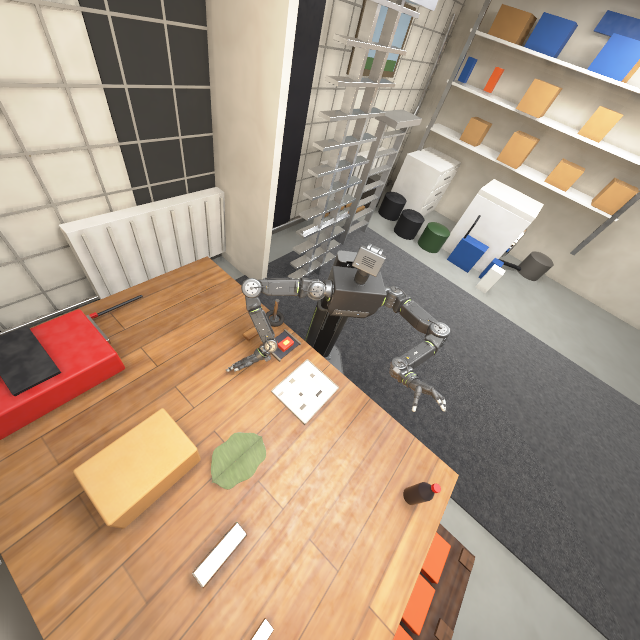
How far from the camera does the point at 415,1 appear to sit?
1600mm

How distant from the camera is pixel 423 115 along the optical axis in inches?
180.83

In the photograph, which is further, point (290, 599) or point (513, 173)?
point (513, 173)

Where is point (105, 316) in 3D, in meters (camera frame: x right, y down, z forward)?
(-1.085, -0.018, 1.407)

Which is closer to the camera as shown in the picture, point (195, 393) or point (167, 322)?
point (195, 393)

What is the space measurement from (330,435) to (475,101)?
520.3 cm

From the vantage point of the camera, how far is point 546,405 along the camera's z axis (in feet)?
9.259

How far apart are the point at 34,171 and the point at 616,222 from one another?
611.7cm

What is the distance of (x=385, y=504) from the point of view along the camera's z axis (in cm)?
116.9

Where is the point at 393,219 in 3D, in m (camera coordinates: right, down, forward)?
(1.202, -1.644, 4.550)

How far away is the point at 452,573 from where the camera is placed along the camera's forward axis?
1671 millimetres

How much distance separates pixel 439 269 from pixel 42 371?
13.535ft

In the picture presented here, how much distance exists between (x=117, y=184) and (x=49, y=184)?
0.370 m

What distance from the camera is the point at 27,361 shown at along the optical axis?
1.051 meters

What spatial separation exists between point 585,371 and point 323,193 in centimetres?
366.9

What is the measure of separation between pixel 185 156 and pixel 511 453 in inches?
143.02

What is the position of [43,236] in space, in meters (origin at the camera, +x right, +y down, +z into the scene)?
(-1.807, -0.546, 1.818)

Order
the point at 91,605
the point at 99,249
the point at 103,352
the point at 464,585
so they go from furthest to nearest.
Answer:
the point at 99,249
the point at 464,585
the point at 103,352
the point at 91,605

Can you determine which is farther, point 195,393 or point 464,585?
point 464,585

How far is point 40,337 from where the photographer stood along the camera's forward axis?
1132mm

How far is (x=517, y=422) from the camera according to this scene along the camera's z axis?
260.8 centimetres

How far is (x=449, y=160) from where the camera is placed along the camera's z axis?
4.497 m

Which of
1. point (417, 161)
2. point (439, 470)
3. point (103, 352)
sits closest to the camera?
point (103, 352)
